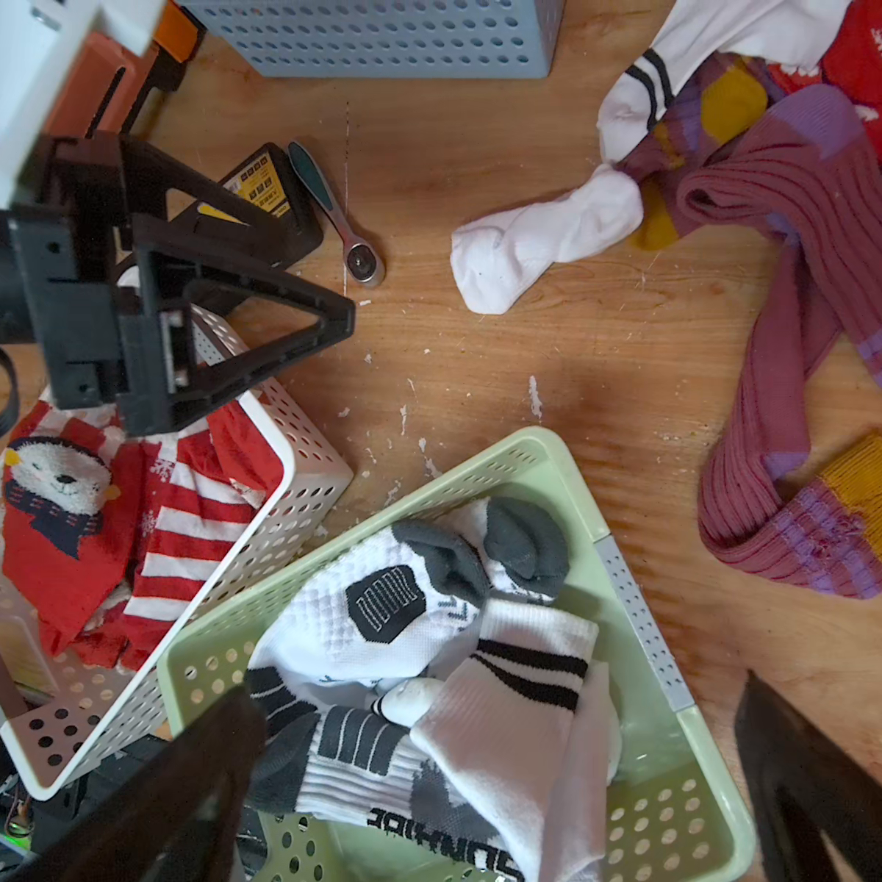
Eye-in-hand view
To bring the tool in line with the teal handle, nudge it left.
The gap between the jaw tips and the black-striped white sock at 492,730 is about 7 inches.
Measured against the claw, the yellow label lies left.
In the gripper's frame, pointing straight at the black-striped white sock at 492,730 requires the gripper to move down.
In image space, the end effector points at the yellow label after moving up.
